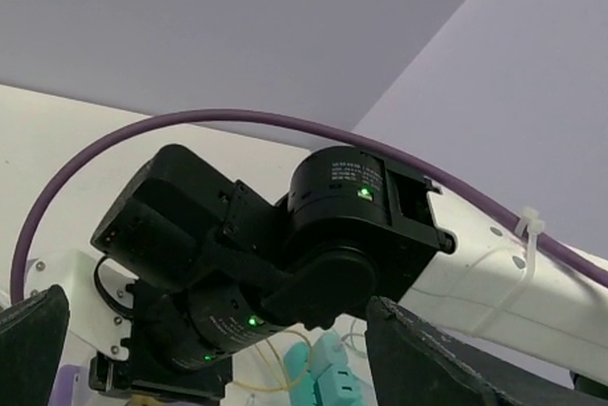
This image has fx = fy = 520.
how far to the purple hose from the fingertips
(in centimetres)
=> 21.0 cm
